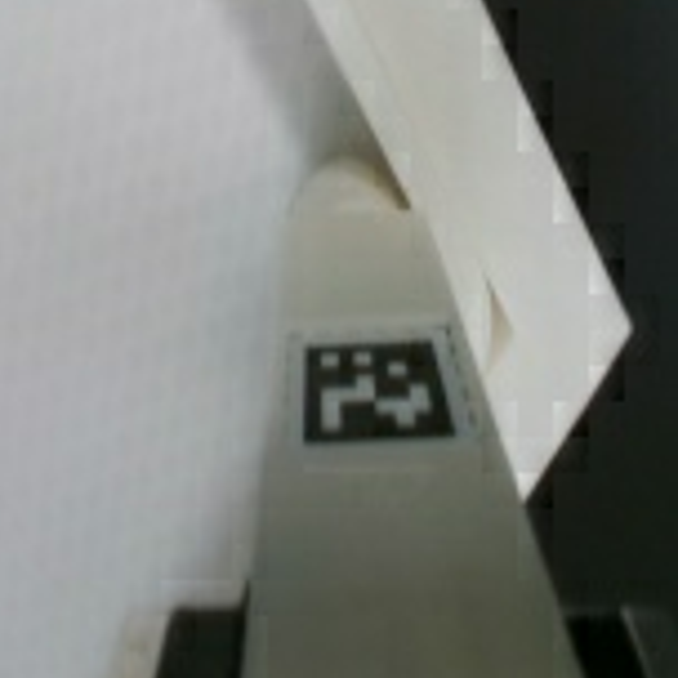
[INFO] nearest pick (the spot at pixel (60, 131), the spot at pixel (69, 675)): the spot at pixel (60, 131)
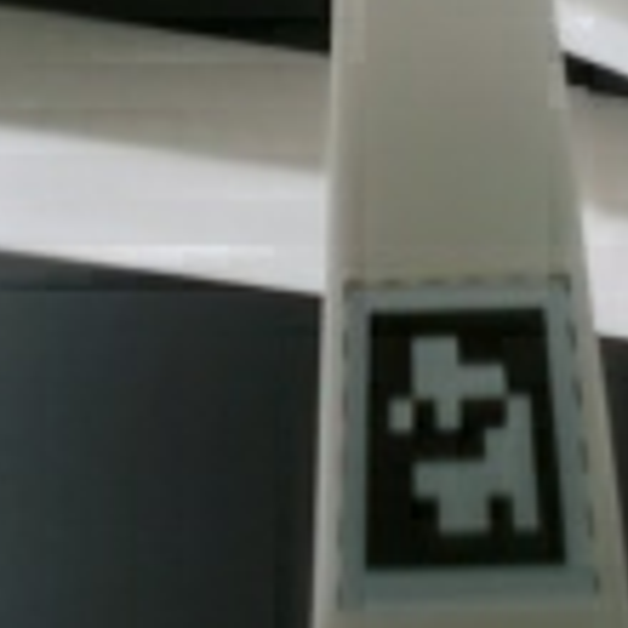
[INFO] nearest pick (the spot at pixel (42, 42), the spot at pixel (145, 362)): the spot at pixel (42, 42)
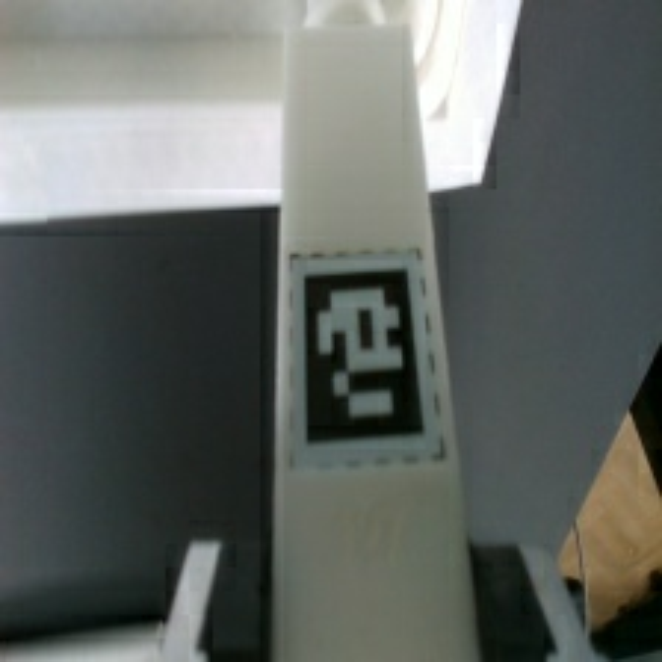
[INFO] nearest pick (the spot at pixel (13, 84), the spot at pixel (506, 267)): the spot at pixel (13, 84)
